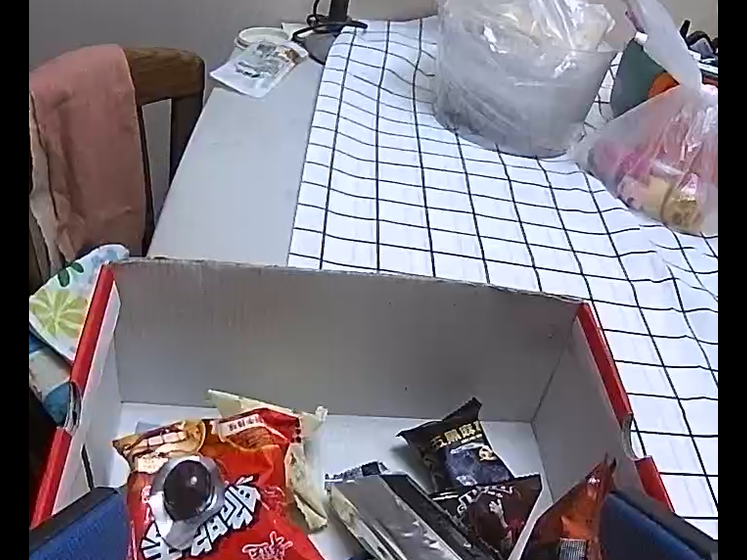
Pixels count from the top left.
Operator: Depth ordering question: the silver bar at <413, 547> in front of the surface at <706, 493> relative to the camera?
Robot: yes
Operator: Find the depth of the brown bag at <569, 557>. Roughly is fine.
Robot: 307 millimeters
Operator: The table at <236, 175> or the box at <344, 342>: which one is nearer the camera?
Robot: the box
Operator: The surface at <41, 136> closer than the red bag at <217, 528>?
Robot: no
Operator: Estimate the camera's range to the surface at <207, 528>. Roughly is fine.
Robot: 305 millimeters
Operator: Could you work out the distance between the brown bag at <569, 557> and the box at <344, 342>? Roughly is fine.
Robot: 183 millimeters
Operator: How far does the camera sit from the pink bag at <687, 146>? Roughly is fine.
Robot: 716 millimeters
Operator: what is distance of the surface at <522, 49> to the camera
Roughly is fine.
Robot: 768 millimeters
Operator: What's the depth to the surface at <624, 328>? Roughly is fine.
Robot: 589 millimeters
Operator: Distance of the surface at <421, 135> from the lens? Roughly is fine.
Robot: 825 millimeters
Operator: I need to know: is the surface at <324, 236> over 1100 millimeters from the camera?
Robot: no
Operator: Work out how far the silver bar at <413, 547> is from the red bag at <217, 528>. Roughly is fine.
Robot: 97 millimeters
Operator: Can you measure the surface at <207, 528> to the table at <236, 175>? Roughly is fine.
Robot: 433 millimeters
